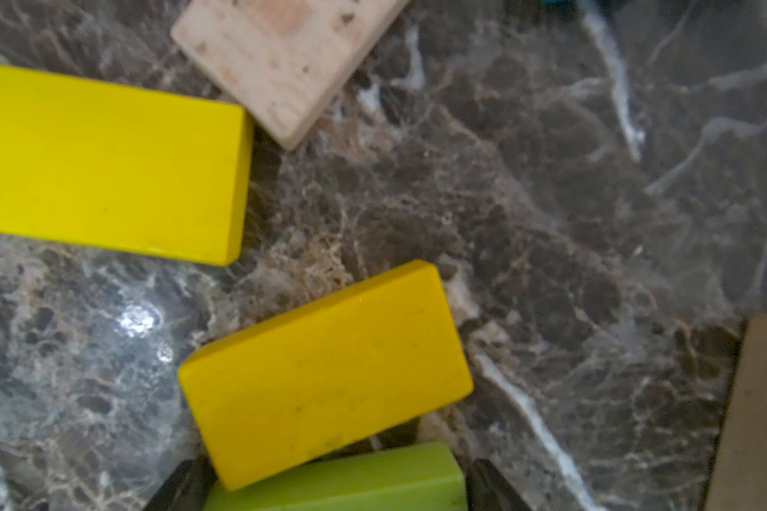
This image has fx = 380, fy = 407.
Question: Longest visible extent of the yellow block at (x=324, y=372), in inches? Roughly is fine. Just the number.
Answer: 2

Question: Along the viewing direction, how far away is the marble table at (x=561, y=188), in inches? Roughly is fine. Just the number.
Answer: 4

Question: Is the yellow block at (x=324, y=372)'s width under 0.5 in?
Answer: No.

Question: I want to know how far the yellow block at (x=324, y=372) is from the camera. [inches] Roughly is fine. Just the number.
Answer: 3

